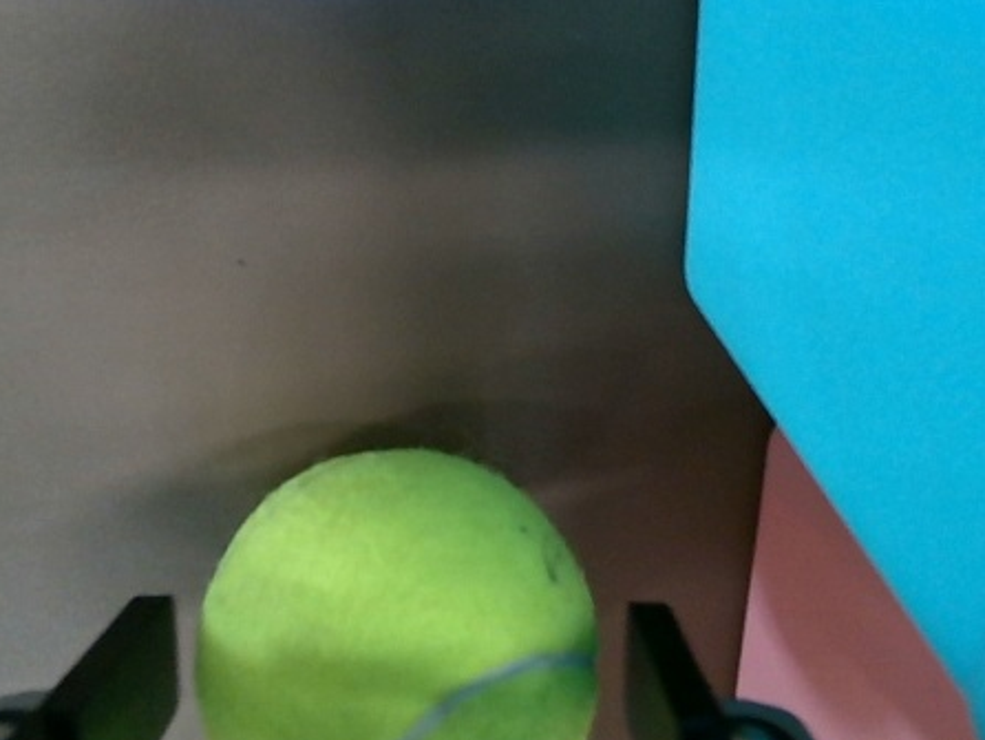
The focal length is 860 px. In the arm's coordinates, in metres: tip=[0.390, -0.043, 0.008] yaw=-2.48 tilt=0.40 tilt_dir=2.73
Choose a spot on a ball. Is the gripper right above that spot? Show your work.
Ball: pixel (398, 661)
Spot straight below the gripper: (397, 574)
Gap right in the picture ≈ -0.005 m
Gap up in the picture ≈ 0.031 m (measured in the arm's xy plane; from this camera angle, the point appears below the landing spot)
Picture right, in the arm's axes = (cos(yaw), sin(yaw)) = (cos(-2.48), sin(-2.48)) = (-0.789, -0.614)
Picture up, in the arm's axes = (-sin(yaw), cos(yaw)) = (0.614, -0.789)
Move = gap right · picture right + gap up · picture up = -0.005 · (-0.789, -0.614) + 0.031 · (0.614, -0.789) = (0.023, -0.021) m
Target = tip + move = (0.390, -0.043) + (0.023, -0.021) = (0.413, -0.064) m
Distance to move = √(0.023² + (-0.021)²) = 0.031 m
Lined up (within 0.02 m)? 0.031 ≥ 0.02, so no
